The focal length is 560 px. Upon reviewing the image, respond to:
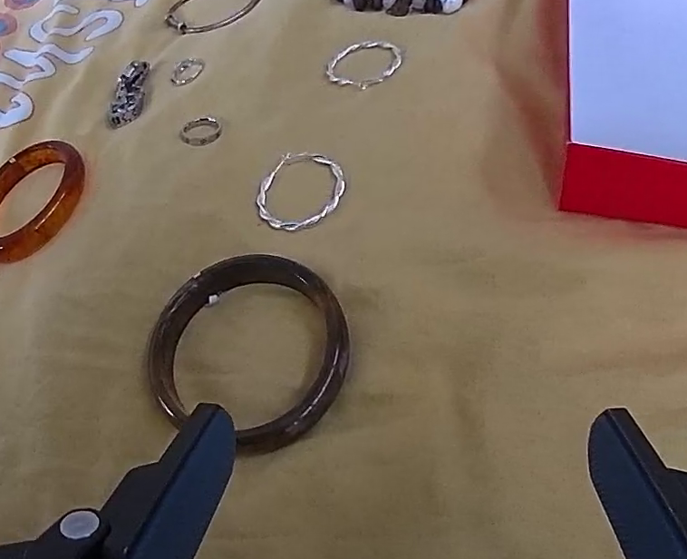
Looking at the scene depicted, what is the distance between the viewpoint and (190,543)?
8.6 cm

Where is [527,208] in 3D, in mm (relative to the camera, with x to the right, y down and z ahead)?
(72, -28, 211)

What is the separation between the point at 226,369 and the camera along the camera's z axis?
7.82 inches

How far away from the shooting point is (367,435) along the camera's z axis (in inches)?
6.94

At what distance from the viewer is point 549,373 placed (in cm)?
17.5

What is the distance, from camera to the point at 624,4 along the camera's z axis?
10.68 inches

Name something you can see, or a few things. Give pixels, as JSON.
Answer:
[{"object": "dark bangle", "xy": [250, 351]}]

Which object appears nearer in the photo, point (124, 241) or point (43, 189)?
point (124, 241)

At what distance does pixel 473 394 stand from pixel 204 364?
97mm

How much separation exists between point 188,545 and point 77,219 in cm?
21.0

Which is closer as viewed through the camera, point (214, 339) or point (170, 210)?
point (214, 339)

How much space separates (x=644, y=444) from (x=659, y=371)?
0.323ft

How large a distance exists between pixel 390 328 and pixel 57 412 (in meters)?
0.14

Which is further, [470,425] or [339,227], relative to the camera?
[339,227]

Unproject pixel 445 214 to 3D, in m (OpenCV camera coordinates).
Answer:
(0.040, -0.025, 0.216)

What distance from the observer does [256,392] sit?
192mm

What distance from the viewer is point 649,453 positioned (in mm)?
82

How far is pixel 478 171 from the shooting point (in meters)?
0.23
